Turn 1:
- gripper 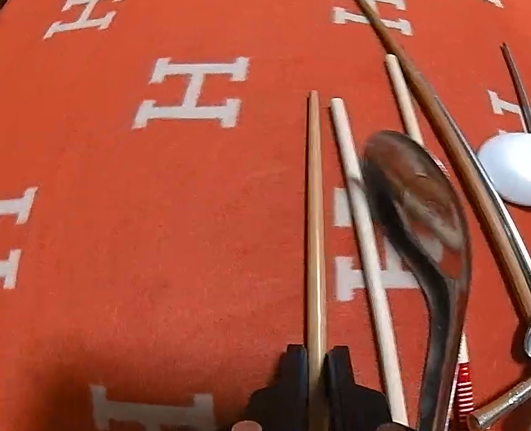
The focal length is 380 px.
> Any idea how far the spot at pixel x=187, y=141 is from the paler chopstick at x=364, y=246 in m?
0.085 m.
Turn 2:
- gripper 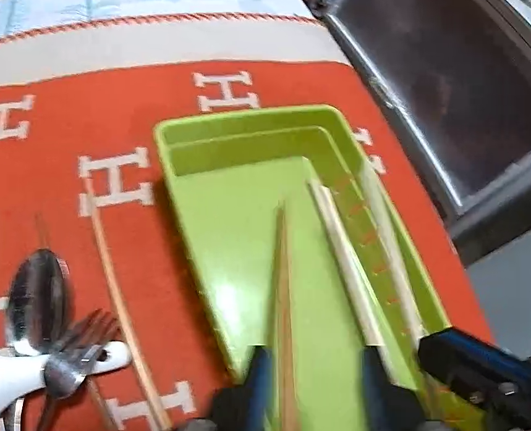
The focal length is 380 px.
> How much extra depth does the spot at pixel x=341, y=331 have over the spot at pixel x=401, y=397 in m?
0.130 m.
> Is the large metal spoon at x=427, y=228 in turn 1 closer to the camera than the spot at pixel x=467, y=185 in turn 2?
Yes.
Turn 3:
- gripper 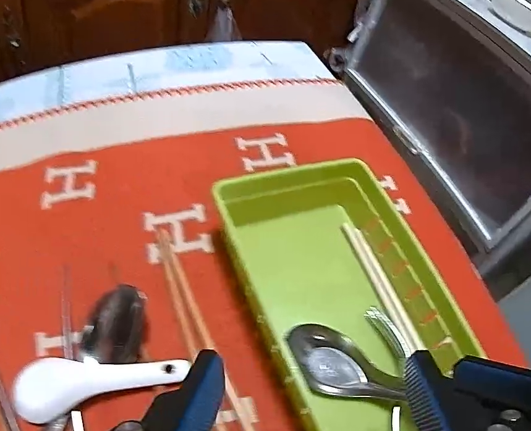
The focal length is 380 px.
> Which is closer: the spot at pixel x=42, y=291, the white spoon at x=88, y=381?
The white spoon at x=88, y=381.
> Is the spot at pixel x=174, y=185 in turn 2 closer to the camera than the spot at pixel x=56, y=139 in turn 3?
Yes.
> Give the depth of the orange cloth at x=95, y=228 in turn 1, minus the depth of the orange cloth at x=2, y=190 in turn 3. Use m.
-0.135 m.
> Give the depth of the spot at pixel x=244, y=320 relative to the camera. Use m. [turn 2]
0.203 m.
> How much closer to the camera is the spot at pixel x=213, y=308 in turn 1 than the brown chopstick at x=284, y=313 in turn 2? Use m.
0.075 m.
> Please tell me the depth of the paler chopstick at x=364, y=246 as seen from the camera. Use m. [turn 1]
0.138 m.
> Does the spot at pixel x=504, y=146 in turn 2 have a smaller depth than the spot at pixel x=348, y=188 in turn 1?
No.
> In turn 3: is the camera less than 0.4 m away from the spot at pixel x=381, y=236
Yes.
